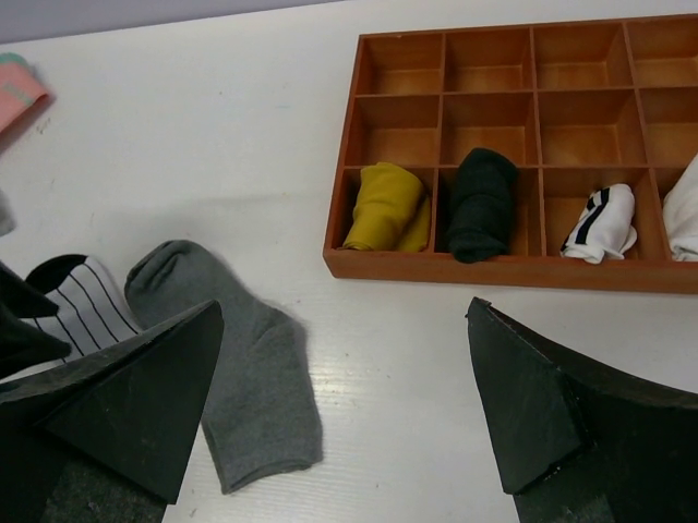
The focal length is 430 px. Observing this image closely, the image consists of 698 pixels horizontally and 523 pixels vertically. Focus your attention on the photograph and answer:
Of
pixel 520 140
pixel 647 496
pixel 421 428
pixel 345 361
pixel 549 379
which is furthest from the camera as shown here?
pixel 520 140

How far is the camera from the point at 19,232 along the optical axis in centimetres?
48.3

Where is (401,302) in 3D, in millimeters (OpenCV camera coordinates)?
(38, 37, 372)

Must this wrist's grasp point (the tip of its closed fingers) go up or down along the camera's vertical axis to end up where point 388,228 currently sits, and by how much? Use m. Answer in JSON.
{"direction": "up", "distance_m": 0.044}

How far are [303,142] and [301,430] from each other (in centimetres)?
29.3

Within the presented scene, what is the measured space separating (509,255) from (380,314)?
0.385ft

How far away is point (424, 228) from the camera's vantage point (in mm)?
382

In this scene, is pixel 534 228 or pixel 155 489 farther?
pixel 534 228

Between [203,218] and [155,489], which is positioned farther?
[203,218]

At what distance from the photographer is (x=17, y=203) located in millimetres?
502

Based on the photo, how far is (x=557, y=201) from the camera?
15.10 inches

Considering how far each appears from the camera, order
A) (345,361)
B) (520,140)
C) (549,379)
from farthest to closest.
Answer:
(520,140) → (345,361) → (549,379)

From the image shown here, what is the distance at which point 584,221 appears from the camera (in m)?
0.327

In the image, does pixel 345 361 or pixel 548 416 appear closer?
pixel 548 416

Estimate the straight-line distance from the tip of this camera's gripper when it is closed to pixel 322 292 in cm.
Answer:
24.1

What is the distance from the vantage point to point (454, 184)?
0.369 meters

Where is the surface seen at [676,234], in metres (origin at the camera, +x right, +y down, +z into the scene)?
(0.244, -0.019, 0.324)

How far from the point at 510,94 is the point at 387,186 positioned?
14.8 centimetres

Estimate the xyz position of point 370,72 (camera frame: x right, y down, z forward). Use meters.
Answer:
(0.013, -0.201, 0.460)

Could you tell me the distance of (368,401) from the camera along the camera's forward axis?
34.3cm

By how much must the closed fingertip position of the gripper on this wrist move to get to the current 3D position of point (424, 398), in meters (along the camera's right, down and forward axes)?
(0.058, 0.091, 0.188)

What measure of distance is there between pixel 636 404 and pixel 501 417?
5.7 cm

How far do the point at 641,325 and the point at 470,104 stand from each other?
0.793 ft

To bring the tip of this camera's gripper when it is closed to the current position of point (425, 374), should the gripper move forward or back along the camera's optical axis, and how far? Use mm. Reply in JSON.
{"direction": "forward", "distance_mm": 195}

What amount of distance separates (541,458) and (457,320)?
0.273 m

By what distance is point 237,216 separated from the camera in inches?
17.32

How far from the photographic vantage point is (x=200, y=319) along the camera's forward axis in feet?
0.428
